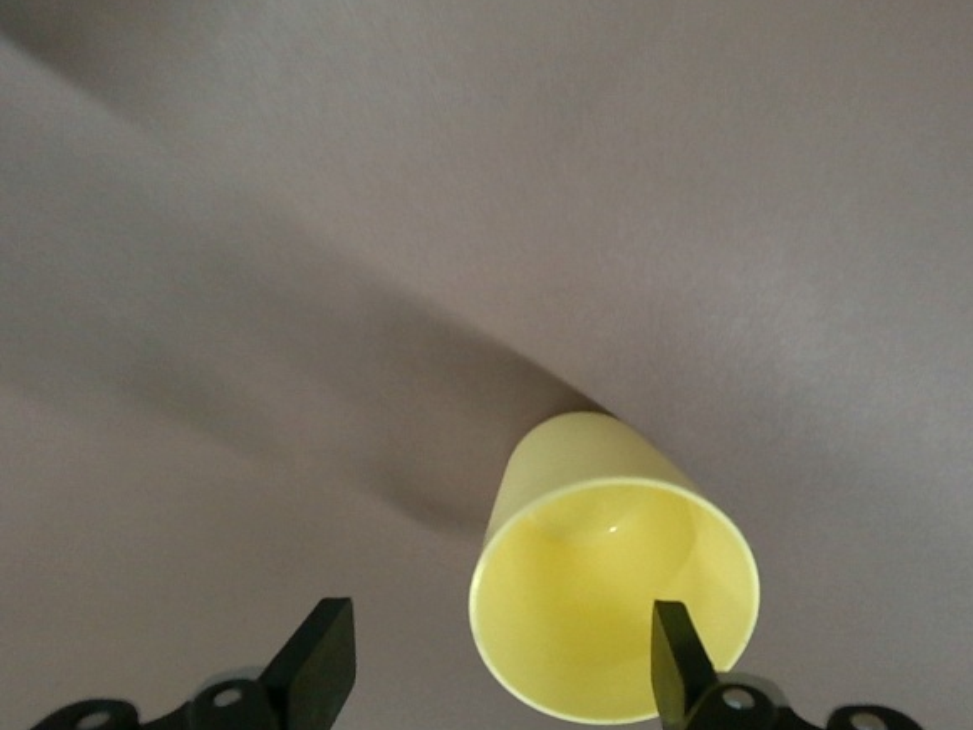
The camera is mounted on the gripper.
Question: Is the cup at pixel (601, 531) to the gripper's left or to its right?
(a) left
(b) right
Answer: (b) right

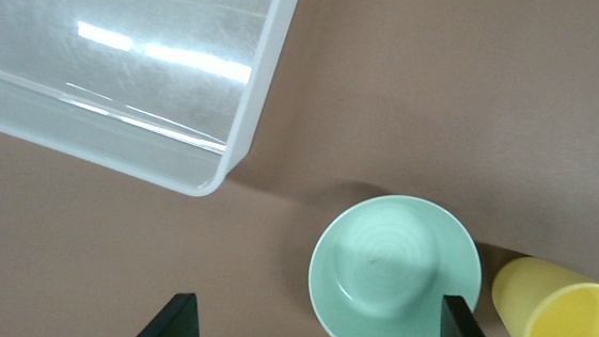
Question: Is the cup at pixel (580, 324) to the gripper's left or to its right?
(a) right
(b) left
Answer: (a) right

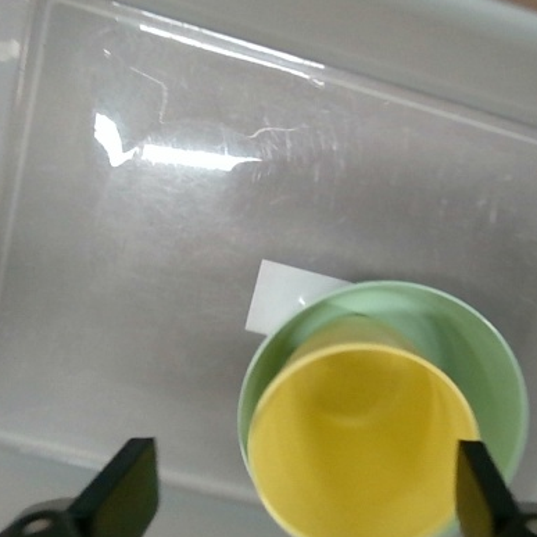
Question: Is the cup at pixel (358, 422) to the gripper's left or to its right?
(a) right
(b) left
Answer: (a) right

